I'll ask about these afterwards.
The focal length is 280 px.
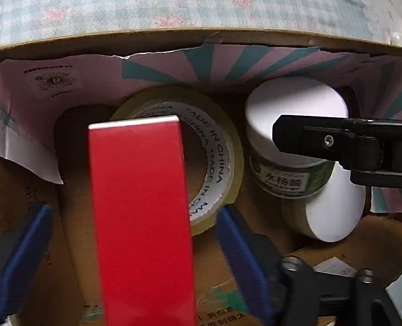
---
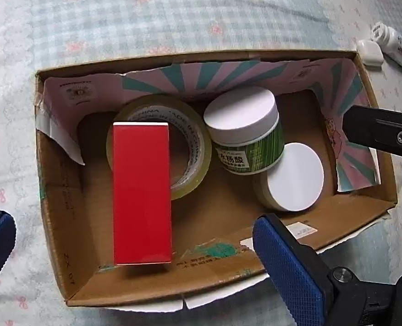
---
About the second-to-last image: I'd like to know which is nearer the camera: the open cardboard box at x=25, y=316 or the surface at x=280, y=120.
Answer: The open cardboard box at x=25, y=316 is closest.
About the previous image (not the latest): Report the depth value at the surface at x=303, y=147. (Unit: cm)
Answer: Around 12.9 cm.
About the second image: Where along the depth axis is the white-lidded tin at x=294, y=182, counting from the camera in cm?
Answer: 27.4 cm from the camera.
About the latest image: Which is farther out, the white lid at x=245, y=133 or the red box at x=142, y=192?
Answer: I'd go with the white lid.
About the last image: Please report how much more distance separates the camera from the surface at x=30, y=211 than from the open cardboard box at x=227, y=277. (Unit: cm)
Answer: Approximately 5.1 cm.
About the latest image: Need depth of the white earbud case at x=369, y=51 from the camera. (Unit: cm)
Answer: Roughly 37.4 cm.
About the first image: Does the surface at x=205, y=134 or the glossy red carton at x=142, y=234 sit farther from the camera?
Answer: The surface at x=205, y=134 lies farther out.
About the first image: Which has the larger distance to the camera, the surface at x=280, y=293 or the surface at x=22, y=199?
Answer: The surface at x=22, y=199, I'd say.
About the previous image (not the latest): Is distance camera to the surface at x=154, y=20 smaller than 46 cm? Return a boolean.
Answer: True
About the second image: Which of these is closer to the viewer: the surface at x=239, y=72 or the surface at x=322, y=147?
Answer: It's the surface at x=239, y=72.
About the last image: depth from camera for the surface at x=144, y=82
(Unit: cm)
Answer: I'd say 22.0 cm.
